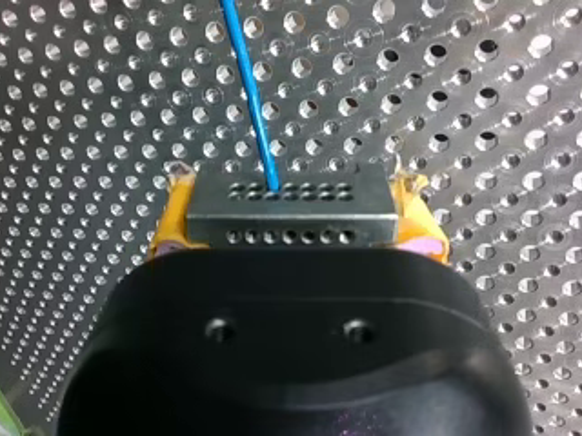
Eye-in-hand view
### Does the gap between the lens and the grey connector block at pixel <290, 226> exceed 7 cm? True or false?
true

### How far does the point at <55, 297> lie from the point of view of this shot?
around 42.3 cm

### Tell me: the point at <495, 40> or the point at <2, 369>, which is nearer the camera?
the point at <495, 40>

### How far away does the point at <515, 126> sit from the point where this was shot?
around 23.9 cm

### For this image, determine the depth of the point at <541, 307>.
around 28.5 cm

### Give me the depth of the point at <375, 77>.
around 24.7 cm

